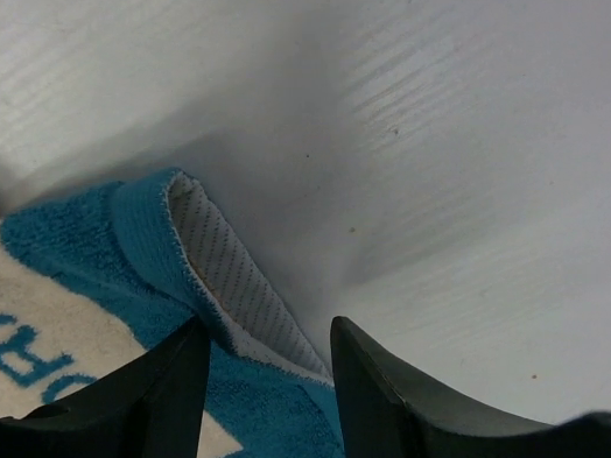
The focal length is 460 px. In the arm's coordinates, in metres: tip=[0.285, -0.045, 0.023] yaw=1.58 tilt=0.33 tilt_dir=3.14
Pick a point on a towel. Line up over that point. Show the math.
Towel: at (92, 275)
Where the gripper would land: (269, 309)
Offset right in the image ~ -0.054 m
Offset up in the image ~ 0.020 m
Image right, in the arm's axes = (cos(yaw), sin(yaw)) = (cos(1.58), sin(1.58)) = (-0.009, 1.000)
Image up, in the arm's axes = (-sin(yaw), cos(yaw)) = (-1.000, -0.009)
Move = offset right * image right + offset up * image up = -0.054 * (-0.009, 1.000) + 0.020 * (-1.000, -0.009) = (-0.020, -0.054) m
New position = tip + move = (0.285, -0.045) + (-0.020, -0.054) = (0.265, -0.099) m
Distance to move = sqrt((-0.020)**2 + (-0.054)**2) = 0.058 m
Lined up already (within 0.02 m)? 0.058 >= 0.02, so no
